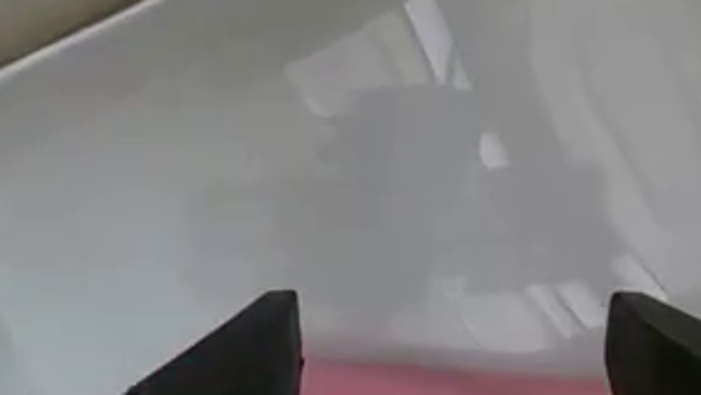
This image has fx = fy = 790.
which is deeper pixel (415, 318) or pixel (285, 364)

Pixel (415, 318)

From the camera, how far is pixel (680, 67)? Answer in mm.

166mm

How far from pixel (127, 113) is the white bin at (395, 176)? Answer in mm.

59mm

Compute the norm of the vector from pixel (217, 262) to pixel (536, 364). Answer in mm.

74mm

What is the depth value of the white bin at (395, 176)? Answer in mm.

171mm

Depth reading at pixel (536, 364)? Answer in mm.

174mm

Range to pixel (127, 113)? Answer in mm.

172mm

